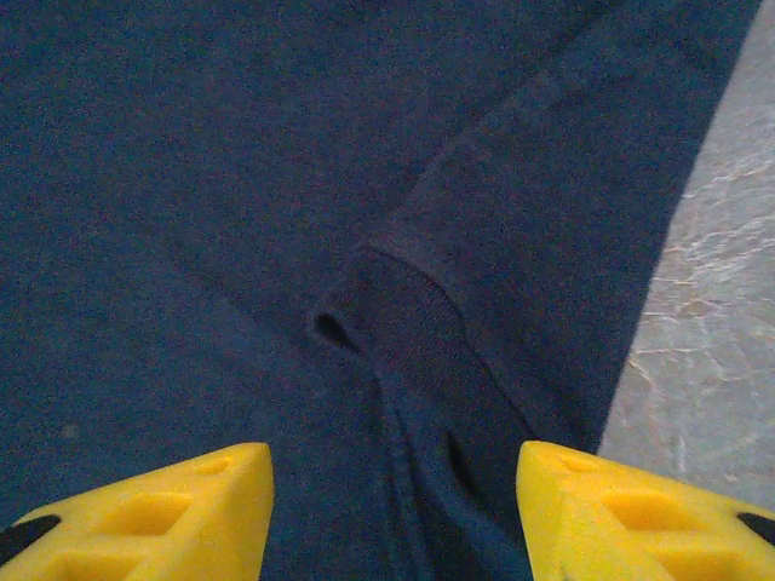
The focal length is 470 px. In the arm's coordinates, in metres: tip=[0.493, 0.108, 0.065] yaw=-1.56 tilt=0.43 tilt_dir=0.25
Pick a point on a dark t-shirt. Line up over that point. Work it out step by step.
Dark t-shirt: at (348, 235)
Going straight down, the gripper lands at: (407, 412)
Error right in the image: about -0.017 m
Error up in the image: about 0.048 m
Image right, in the arm's axes = (cos(yaw), sin(yaw)) = (cos(-1.56), sin(-1.56)) = (0.011, -1.000)
Image up, in the arm's axes = (-sin(yaw), cos(yaw)) = (1.000, 0.011)
Move = error right * image right + error up * image up = -0.017 * (0.011, -1.000) + 0.048 * (1.000, 0.011) = (0.048, 0.018) m
New position = tip + move = (0.493, 0.108) + (0.048, 0.018) = (0.541, 0.126) m
Distance to move = sqrt(0.048^2 + 0.018^2) = 0.051 m
Already lined up (within 0.02 m)? 0.051 >= 0.02, so no
